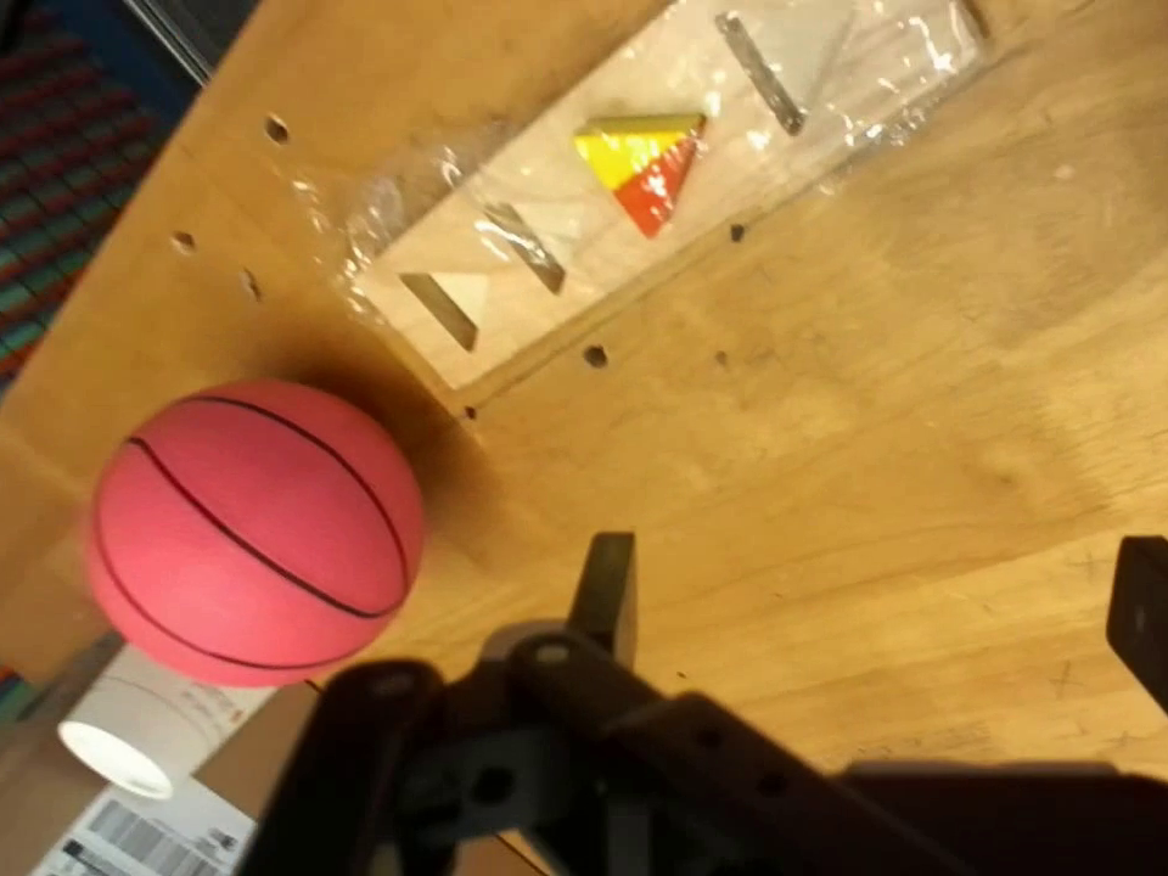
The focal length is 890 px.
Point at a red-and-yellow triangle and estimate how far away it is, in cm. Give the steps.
Location: (638, 150)
Edge pixels: (609, 189), (700, 114)
Size in pixels = √((700 − 609)² + (189 − 114)²) = 118 px
Physical size ≈ 3.2 cm
Depth = focal length × physical size / size in pixels = 890 × 3.2 / 118 = 24.1 cm
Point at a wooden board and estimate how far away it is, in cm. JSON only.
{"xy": [470, 305], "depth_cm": 32.1}
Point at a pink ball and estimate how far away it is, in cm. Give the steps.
Location: (259, 509)
Edge pixels: (206, 680), (304, 387)
Size in pixels = √((304 − 206)² + (680 − 387)²) = 309 px
Physical size ≈ 10.8 cm
Depth = focal length × physical size / size in pixels = 890 × 10.8 / 309 = 31.1 cm
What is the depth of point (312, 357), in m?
0.373
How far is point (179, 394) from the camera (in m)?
0.417
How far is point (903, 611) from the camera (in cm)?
35.6
